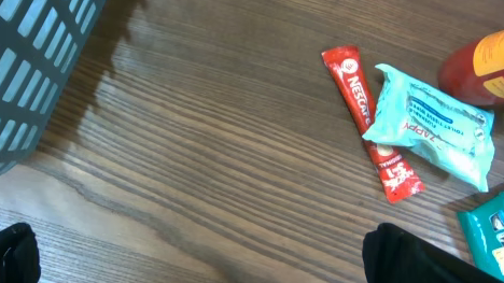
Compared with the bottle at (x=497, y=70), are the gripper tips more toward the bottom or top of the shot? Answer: bottom
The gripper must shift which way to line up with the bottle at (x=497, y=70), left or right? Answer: right
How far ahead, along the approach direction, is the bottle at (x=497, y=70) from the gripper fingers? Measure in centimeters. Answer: 20.2
